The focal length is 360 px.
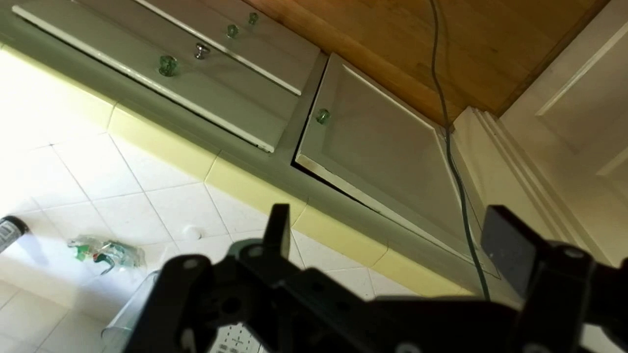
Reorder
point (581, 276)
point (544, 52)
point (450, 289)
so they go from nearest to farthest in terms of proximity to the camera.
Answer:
point (581, 276) < point (450, 289) < point (544, 52)

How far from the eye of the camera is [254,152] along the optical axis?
600 mm

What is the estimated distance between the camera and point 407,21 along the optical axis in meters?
1.25

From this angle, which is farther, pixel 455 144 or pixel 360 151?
pixel 455 144

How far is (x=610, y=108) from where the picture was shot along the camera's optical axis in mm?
944

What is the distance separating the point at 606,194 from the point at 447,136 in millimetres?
580

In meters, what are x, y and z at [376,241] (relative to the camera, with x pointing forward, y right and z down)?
(0.585, 0.097, 0.104)

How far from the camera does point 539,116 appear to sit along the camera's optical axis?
118.2 centimetres

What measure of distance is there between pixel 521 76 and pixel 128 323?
1.42 m

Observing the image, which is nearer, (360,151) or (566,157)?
(360,151)

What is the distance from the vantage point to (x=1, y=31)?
1.603 feet

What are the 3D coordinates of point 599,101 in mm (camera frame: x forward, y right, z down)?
(988, 774, -209)

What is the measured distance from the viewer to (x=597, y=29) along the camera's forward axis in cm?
114.5

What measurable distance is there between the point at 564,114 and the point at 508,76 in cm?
30.6

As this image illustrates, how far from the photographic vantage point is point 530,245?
12.5cm

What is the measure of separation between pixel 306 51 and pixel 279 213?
3.656 feet

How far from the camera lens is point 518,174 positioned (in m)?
0.96

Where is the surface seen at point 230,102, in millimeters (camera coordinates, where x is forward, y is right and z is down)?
(668, -160, -140)

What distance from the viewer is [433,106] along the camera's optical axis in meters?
1.41

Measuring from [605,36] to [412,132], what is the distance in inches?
25.20

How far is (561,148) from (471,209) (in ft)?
1.17

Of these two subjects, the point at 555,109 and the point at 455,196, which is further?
the point at 555,109

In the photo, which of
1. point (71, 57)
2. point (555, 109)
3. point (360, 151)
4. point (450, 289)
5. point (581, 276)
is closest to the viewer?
point (581, 276)
